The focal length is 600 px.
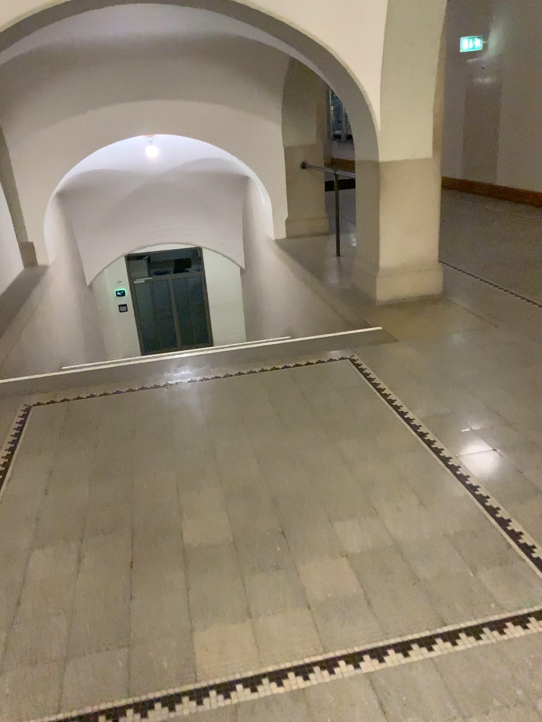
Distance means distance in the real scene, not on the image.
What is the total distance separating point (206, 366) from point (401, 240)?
6.84 ft

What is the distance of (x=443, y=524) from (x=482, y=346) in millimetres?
1932

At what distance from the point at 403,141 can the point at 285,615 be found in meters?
3.82

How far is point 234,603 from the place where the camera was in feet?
6.72

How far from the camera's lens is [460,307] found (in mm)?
4785

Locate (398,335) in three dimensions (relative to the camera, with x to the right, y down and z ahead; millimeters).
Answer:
(921, -126, 4301)

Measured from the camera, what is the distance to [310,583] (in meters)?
2.11

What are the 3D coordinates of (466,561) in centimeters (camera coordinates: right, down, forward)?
(71, 75, 216)

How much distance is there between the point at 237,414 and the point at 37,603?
5.00 ft

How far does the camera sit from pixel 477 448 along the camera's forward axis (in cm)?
283

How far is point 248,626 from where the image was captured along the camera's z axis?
1957mm

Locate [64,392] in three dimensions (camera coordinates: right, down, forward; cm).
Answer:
(-131, 25, 384)

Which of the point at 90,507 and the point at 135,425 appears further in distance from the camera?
the point at 135,425

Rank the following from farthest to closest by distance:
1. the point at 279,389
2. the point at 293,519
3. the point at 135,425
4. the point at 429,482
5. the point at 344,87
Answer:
the point at 344,87
the point at 279,389
the point at 135,425
the point at 429,482
the point at 293,519

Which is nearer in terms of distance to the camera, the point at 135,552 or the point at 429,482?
the point at 135,552

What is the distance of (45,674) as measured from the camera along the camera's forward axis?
183 centimetres

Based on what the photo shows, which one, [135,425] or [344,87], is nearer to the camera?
[135,425]

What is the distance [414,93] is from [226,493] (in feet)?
11.4

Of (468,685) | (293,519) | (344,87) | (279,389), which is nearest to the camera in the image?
(468,685)

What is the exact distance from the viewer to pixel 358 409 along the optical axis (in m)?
3.32

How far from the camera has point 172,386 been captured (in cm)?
381

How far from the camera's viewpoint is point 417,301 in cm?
498

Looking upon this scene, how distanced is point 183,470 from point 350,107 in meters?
3.30
